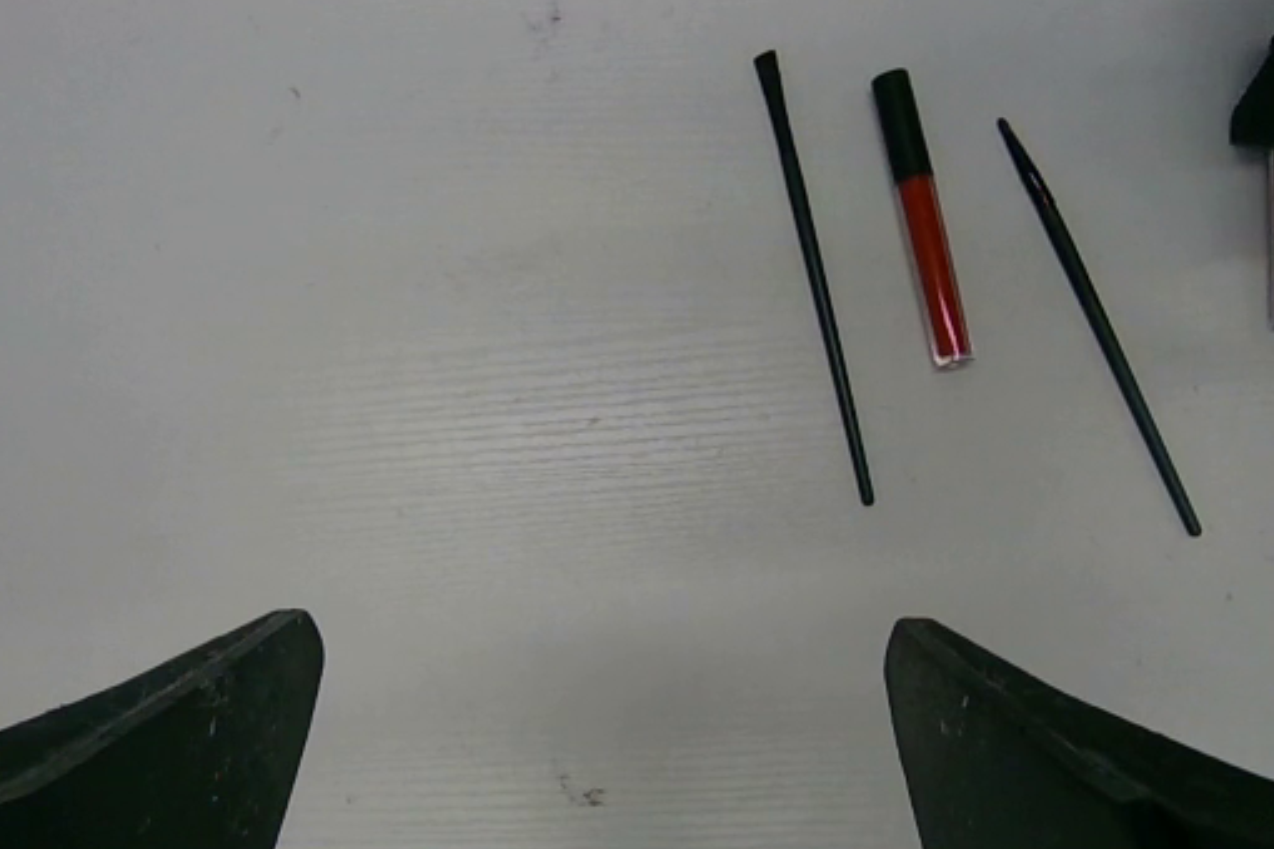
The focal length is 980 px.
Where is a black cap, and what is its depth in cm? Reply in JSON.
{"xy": [894, 98], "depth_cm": 33.2}
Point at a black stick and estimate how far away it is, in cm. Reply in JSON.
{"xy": [1039, 194], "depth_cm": 33.9}
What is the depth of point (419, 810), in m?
0.337
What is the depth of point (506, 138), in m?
0.343
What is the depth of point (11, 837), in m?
0.079
